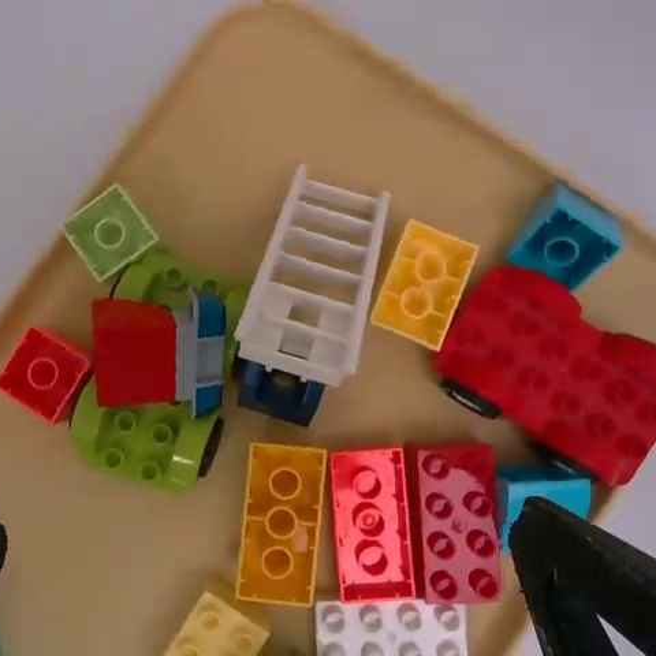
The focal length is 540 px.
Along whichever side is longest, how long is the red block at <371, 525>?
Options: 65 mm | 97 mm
65 mm
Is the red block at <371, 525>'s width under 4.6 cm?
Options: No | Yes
Yes
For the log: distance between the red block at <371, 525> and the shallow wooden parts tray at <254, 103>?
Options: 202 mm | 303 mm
202 mm
